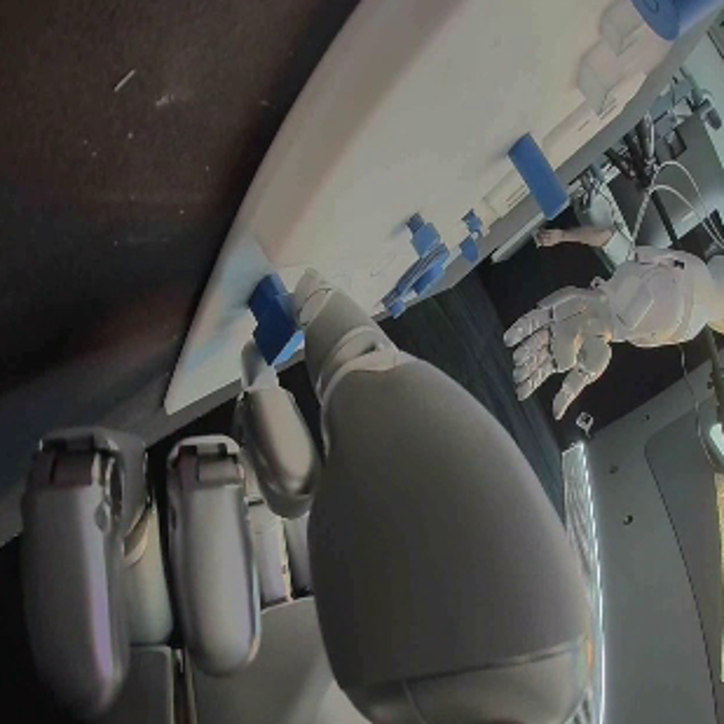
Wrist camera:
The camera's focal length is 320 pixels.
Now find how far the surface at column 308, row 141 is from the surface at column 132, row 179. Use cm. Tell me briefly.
Around 4 cm.

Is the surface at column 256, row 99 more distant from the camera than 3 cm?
yes

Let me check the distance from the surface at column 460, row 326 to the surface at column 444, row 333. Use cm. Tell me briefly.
Close to 25 cm.

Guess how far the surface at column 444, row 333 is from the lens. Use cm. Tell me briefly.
Depth: 154 cm.

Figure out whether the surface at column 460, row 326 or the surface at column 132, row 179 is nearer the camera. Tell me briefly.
Should be the surface at column 132, row 179.

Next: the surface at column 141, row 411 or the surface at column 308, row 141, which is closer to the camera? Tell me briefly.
The nearer one is the surface at column 308, row 141.

